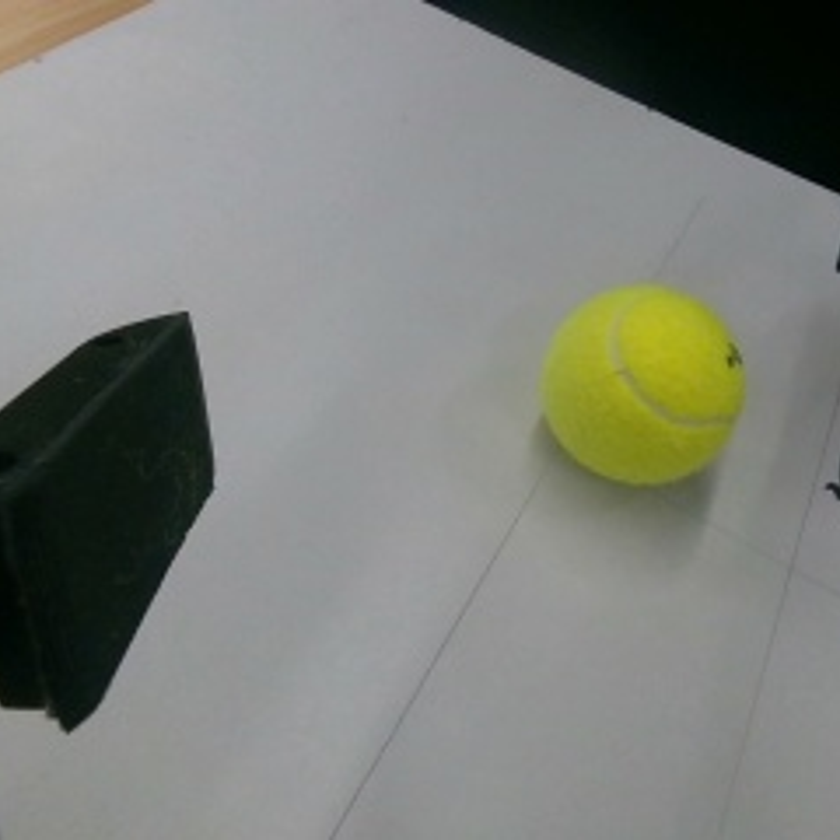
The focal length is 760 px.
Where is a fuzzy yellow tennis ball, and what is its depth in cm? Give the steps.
Location: (642, 376)
Edges: (544, 385), (743, 385)
Span in the image = 743 - 544 = 199 px
Physical span ≈ 6.3 cm
Depth = focal length · physical span / span in the image = 760 · 6.3 / 199 = 24.1 cm
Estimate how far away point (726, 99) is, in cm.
95.7
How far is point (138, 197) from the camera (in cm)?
31.2
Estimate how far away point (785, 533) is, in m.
0.278
